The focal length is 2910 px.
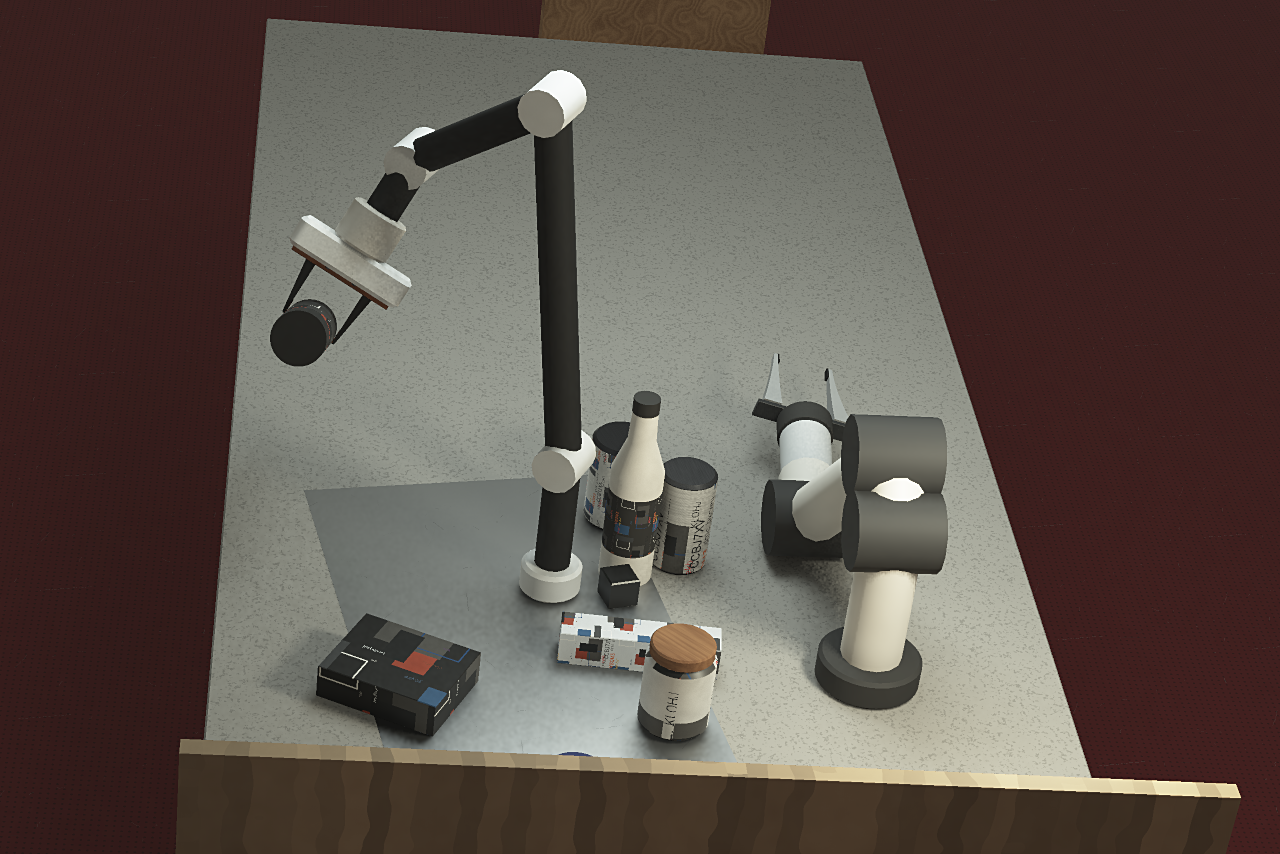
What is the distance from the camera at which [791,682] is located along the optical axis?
3138 millimetres

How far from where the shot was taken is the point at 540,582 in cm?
319.6

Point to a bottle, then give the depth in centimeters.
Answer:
(635, 493), 318.9 centimeters

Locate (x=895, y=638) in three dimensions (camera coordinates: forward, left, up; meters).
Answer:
(3.095, -0.272, -0.225)

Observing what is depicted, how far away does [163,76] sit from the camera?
19.861 feet

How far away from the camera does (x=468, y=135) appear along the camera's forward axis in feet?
10.01

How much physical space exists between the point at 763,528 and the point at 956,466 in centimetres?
32.8

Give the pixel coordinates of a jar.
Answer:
(677, 682)

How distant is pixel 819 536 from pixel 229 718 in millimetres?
710

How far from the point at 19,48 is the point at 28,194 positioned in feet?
2.14

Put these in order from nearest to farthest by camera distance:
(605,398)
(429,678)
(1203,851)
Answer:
(1203,851), (429,678), (605,398)

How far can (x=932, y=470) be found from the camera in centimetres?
303.6

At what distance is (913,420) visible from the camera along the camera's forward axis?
120.31 inches

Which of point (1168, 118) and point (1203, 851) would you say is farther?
point (1168, 118)

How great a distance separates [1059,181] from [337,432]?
9.729ft

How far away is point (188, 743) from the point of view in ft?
8.25

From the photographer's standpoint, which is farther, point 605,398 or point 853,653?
point 605,398

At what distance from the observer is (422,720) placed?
9.787ft

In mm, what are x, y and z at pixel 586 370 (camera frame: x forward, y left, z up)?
(3650, 67, 71)
